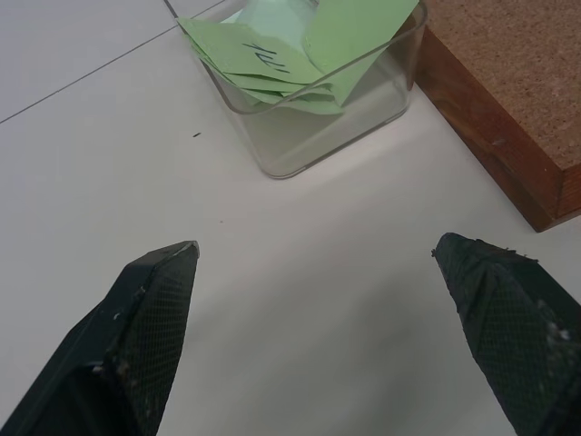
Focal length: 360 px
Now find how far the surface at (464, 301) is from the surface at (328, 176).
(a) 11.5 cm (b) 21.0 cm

a

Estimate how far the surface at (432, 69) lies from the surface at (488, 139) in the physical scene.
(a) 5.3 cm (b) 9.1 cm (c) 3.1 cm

a

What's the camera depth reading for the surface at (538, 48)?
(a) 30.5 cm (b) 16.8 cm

b

